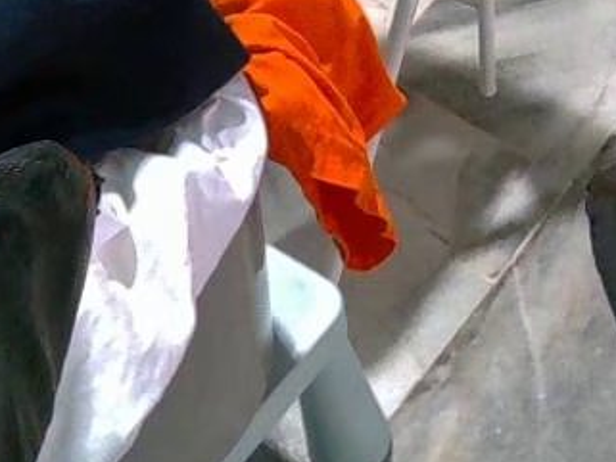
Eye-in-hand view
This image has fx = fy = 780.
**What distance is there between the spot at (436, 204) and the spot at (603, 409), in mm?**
326

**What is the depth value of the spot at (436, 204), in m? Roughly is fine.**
1.02

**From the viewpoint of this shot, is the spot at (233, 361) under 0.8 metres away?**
Yes

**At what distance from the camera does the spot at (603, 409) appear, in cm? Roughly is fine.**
84

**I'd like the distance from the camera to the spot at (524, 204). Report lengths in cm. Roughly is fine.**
101

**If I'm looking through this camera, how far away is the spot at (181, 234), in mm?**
263

